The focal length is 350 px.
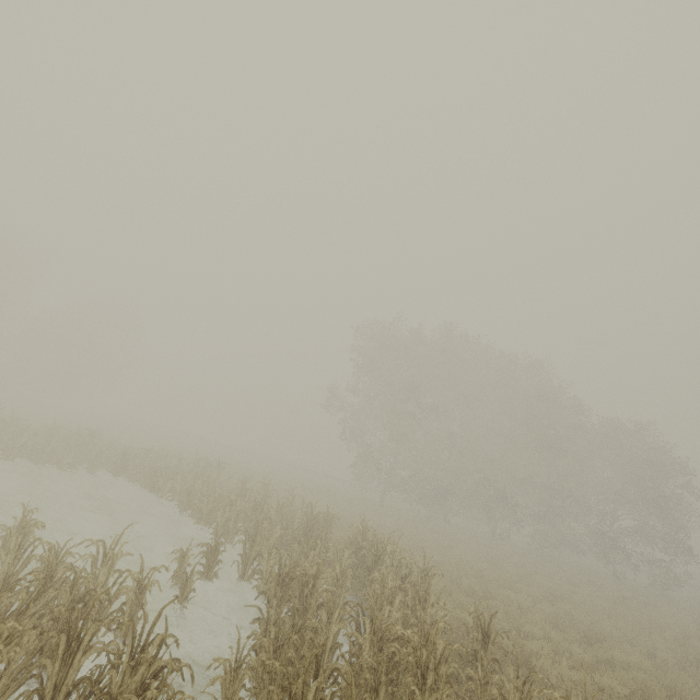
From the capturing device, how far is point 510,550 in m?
26.9

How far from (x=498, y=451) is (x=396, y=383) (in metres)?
11.0

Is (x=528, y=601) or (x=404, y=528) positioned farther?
(x=404, y=528)

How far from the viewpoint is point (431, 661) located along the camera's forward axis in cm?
540

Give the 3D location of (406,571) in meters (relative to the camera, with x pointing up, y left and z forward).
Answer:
(-6.21, -1.58, 9.82)

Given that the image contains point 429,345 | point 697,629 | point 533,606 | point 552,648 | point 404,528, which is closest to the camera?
point 552,648

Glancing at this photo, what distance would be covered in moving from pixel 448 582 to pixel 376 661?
8528 mm

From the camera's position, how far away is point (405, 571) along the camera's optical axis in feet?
32.2

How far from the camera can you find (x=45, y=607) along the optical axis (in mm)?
5305

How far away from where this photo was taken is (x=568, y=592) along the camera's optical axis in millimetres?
17281

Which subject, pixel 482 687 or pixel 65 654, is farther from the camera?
pixel 482 687

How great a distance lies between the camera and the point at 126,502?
16344 millimetres

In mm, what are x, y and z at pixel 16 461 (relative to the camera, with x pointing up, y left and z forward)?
(-5526, 16578, 17422)

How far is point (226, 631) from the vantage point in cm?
805

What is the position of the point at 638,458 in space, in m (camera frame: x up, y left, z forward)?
(-8.00, -21.19, 25.73)

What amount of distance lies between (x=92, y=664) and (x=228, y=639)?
2548 mm

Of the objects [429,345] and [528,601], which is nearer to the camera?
[528,601]

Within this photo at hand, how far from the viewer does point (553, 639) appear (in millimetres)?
10008

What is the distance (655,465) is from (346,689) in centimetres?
2799

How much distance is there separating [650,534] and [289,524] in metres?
29.3

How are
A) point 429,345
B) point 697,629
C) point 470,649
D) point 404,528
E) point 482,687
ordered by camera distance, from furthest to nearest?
point 429,345 > point 404,528 > point 697,629 > point 470,649 > point 482,687
